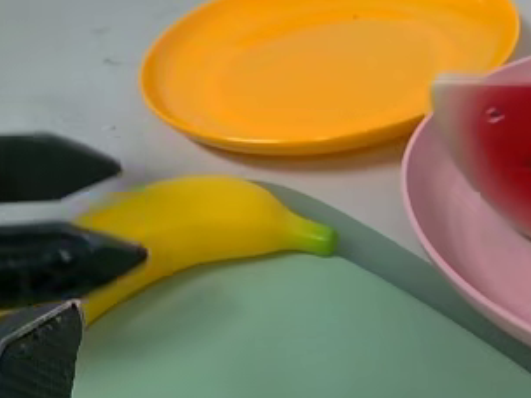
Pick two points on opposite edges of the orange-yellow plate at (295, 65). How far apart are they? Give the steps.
Actual span ≈ 20.1 cm
Opposite edges: (144, 94), (518, 23)
Span in pixels = √((518 − 144)² + (94 − 23)²) = 381 px
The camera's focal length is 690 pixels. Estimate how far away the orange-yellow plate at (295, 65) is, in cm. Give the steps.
Depth = focal length × actual span ÷ span in pixels = 690 × 20.1 ÷ 381 = 36.4 cm
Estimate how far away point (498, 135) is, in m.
0.23
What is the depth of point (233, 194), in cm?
28.5
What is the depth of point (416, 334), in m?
0.24
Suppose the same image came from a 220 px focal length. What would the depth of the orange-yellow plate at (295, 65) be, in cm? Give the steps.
Depth = focal length × actual span ÷ span in pixels = 220 × 20.1 ÷ 381 = 11.6 cm
